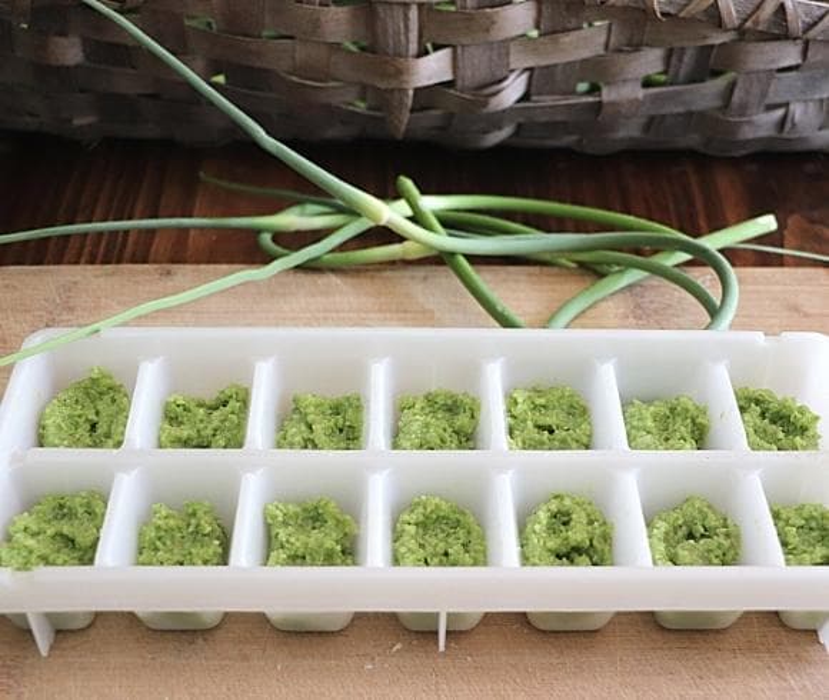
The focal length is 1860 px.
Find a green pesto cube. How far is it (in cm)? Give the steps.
Position in the image: (183, 536)
Opposite edges: (139, 539), (226, 535)
Apparent size = sqrt((226 - 139)^2 + (539 - 535)^2) = 87 px
Real size: about 2.5 cm
Depth = focal length * real size / apparent size = 1860 * 2.5 / 87 = 53.4 cm
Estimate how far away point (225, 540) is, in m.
0.549
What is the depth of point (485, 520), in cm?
55.5
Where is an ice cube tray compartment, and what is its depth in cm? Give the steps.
Position in the image: (576, 379)
Opposite edges: (509, 357), (621, 415)
Apparent size = sqrt((621 - 509)^2 + (415 - 357)^2) = 126 px
Real size: about 4.0 cm
Depth = focal length * real size / apparent size = 1860 * 4.0 / 126 = 59.0 cm
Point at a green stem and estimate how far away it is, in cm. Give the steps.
Position in the image: (662, 257)
Opposite edges: (548, 320), (773, 217)
Apparent size = sqrt((773 - 548)^2 + (320 - 217)^2) = 247 px
Real size: about 8.5 cm
Depth = focal length * real size / apparent size = 1860 * 8.5 / 247 = 64.0 cm
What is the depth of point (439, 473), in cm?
55.6
